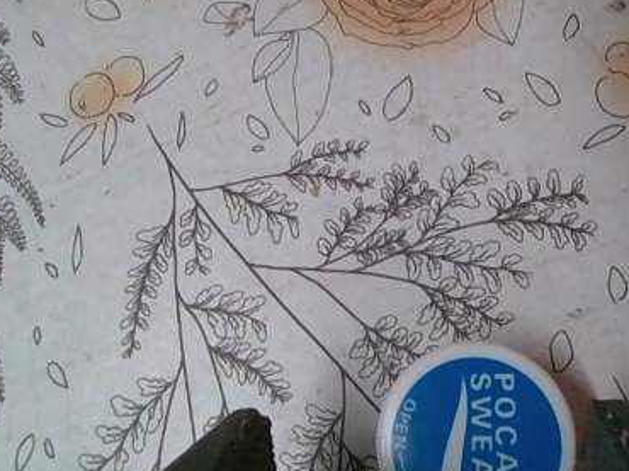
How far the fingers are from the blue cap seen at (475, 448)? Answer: It's 0.3 in.
